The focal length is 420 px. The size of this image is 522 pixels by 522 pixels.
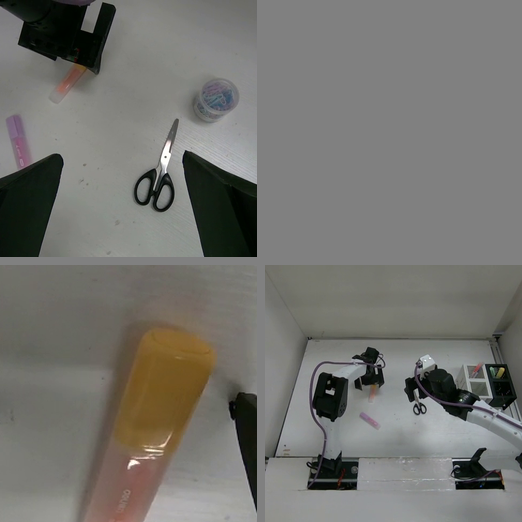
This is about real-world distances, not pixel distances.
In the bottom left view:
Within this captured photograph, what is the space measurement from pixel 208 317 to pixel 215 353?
1.4cm

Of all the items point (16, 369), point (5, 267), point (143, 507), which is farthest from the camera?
point (143, 507)

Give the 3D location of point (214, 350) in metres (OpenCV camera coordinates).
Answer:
(0.028, -0.014, 0.136)

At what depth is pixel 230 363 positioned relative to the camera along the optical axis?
14.0 centimetres

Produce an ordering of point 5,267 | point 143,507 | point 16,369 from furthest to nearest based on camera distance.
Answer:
point 143,507 → point 16,369 → point 5,267

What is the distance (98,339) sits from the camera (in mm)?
134

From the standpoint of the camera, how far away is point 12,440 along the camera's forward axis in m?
0.160

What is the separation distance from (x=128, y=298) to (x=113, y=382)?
0.103ft

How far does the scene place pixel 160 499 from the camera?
18.1 cm

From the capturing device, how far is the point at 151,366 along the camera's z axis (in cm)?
12.1

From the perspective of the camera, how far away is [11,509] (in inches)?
7.26

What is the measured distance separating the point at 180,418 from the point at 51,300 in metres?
0.054

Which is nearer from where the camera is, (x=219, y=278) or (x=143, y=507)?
(x=219, y=278)

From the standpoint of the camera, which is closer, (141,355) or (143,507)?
(141,355)

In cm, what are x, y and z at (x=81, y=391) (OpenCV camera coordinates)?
(-1.7, -0.1, 14.6)

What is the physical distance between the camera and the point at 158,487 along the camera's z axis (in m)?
0.160

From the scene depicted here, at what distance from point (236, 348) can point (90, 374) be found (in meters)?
0.049

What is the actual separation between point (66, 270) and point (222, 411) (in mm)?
74

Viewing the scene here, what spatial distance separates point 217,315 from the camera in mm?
129

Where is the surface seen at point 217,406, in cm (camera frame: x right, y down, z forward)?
(3.2, 0.5, 15.1)

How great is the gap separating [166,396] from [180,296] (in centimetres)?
3.0

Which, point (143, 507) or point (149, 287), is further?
point (143, 507)

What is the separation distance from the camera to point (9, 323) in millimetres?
130
